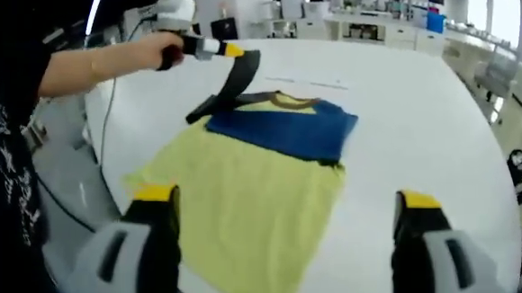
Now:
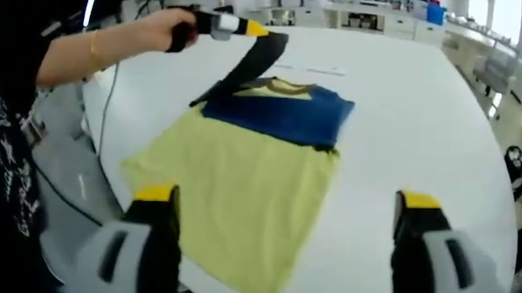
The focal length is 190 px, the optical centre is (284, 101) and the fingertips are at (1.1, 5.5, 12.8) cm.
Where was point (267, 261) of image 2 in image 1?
[273, 276]
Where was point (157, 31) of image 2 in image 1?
[149, 51]
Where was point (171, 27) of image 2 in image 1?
[162, 48]
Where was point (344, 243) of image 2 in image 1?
[350, 256]
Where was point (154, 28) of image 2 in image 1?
[147, 48]
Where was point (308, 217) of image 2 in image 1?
[314, 233]
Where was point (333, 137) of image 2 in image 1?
[338, 151]
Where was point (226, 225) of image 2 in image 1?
[231, 239]
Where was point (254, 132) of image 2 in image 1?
[258, 147]
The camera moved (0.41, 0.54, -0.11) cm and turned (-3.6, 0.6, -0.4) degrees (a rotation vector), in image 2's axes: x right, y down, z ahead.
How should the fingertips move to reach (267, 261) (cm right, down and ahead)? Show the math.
Same point in image 1: (273, 276)
Lens distortion: too large to triangulate
Depth ≈ 15.6 cm
Right of the camera ≈ -1.9 cm
Down from the camera ≈ 18.2 cm
Offset = (right, down, depth) - fingertips = (-1.9, 18.2, 15.6) - (1.1, 5.5, 12.8) = (-3.0, 12.7, 2.8) cm
Would the fingertips close on that exact spot? no
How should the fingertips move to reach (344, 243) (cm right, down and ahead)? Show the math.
Same point in image 1: (350, 256)
Lens distortion: too large to triangulate
Depth ≈ 16.5 cm
Right of the camera ≈ 6.9 cm
Down from the camera ≈ 16.4 cm
Offset = (right, down, depth) - fingertips = (6.9, 16.4, 16.5) - (1.1, 5.5, 12.8) = (5.8, 10.9, 3.7) cm
Would the fingertips close on that exact spot? no
